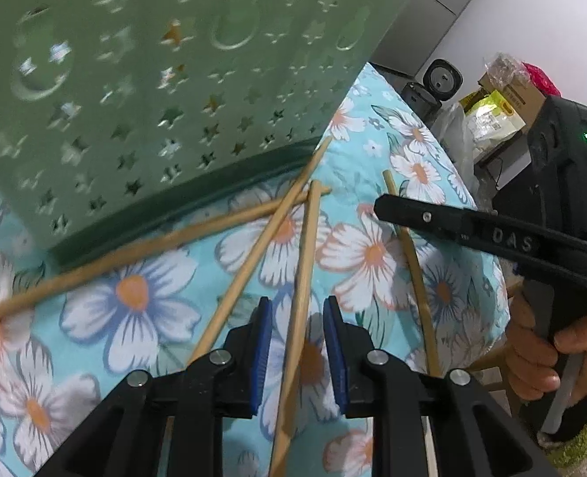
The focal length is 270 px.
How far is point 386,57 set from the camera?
63.72 inches

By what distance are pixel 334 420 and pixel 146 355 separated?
89 mm

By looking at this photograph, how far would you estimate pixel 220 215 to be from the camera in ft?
0.442

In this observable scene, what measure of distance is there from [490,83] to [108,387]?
1.916m

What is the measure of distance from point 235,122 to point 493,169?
2093 millimetres

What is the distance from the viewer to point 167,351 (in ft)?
0.318

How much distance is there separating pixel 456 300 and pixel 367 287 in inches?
3.26

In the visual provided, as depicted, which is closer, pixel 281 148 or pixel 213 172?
pixel 213 172

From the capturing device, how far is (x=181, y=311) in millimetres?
107

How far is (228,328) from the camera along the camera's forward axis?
0.111m

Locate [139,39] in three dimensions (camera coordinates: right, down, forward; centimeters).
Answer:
(-3.8, -5.0, 4.6)

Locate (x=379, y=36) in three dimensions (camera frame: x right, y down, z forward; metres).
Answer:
(0.041, -0.096, 0.099)

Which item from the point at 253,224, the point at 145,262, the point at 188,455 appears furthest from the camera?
the point at 253,224

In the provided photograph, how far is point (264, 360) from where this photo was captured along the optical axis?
8.7cm

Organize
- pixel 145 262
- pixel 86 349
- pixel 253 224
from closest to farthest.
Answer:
1. pixel 86 349
2. pixel 145 262
3. pixel 253 224

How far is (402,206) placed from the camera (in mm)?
155

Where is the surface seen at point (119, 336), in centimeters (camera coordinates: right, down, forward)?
(-7.3, 4.1, 9.2)

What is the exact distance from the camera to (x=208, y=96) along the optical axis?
0.081 m

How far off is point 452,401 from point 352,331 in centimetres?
4.6

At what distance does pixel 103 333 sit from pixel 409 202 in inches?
6.84

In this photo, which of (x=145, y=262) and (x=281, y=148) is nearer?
(x=145, y=262)

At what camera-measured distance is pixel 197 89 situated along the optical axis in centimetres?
7.5

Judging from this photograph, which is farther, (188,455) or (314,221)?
(314,221)
